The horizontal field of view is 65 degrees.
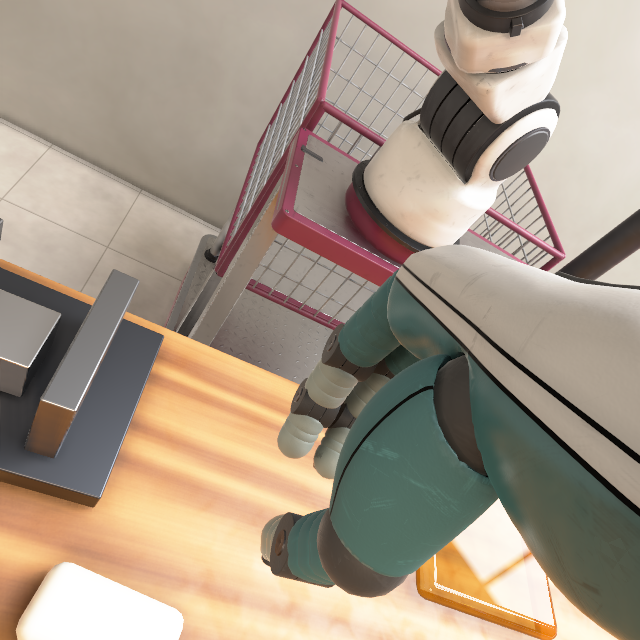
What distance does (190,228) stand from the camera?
1.750 metres

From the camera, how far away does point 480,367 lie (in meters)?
0.081

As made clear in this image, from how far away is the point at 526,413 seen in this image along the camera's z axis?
0.223 feet

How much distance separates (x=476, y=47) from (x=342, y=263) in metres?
0.278

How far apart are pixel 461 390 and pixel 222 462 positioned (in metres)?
0.461

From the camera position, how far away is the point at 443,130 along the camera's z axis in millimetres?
561

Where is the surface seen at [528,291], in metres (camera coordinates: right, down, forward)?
(0.036, -0.005, 0.086)

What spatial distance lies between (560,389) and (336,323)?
3.245 feet

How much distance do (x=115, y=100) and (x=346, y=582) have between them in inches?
66.82

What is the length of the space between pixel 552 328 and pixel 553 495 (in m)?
0.023

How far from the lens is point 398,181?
0.599m

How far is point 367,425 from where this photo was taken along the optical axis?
0.097m

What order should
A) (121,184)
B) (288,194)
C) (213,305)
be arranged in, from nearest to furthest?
(288,194)
(213,305)
(121,184)

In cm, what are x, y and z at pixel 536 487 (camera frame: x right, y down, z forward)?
(2.8, 2.2, 6.5)

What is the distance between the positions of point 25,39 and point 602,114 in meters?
1.642

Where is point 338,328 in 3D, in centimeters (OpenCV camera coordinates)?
(0.7, 0.3, 17.8)

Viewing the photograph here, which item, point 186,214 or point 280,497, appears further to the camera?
point 186,214

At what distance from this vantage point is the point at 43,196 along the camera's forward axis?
4.908 ft

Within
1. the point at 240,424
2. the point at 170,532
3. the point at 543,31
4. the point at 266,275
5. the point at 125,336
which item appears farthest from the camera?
the point at 266,275

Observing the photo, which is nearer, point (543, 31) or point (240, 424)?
point (543, 31)

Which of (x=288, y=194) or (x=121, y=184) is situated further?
(x=121, y=184)

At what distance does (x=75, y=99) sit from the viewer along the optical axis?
59.93 inches

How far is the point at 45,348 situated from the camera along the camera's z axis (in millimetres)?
424
